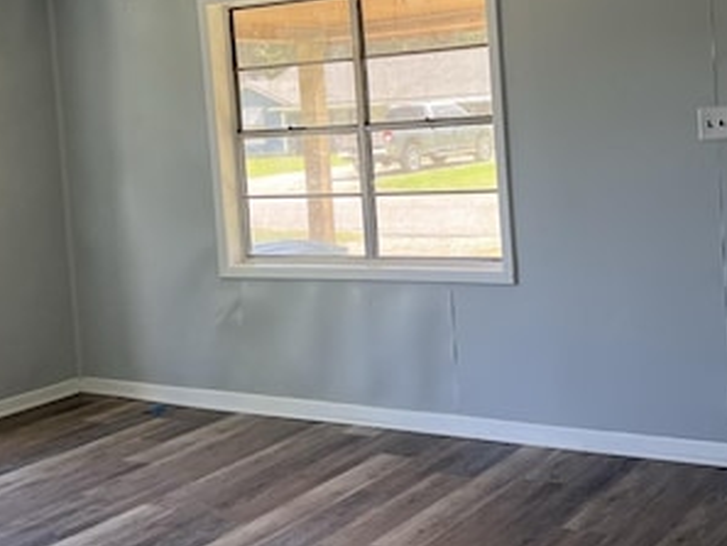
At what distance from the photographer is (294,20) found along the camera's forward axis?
5.21m

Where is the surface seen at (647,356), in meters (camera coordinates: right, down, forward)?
(1.11, 0.32, 4.41)

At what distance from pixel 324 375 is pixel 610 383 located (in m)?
1.44

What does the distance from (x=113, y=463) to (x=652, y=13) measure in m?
2.91

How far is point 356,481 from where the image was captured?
4.50 meters

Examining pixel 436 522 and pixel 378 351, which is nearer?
pixel 436 522

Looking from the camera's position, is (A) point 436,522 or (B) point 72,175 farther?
(B) point 72,175

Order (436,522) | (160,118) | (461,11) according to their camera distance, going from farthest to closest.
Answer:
(160,118) > (461,11) > (436,522)

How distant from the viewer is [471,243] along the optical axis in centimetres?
489

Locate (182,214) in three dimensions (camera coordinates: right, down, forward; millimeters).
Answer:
(-907, -300, 5701)

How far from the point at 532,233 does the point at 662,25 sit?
99 cm

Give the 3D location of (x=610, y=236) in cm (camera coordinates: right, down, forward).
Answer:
(98, -15, 441)

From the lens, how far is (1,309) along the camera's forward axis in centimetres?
582

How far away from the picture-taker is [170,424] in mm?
5509

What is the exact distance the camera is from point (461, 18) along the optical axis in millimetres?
4726

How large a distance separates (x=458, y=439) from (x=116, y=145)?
2381 millimetres

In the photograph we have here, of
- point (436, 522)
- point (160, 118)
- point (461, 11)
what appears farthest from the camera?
point (160, 118)

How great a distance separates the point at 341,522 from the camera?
4088 millimetres

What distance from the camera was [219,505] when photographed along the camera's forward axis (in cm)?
436

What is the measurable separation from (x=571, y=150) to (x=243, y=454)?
191 cm

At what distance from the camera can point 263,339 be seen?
18.1 ft

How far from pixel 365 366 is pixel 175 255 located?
48.1 inches

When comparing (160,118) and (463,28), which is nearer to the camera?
(463,28)
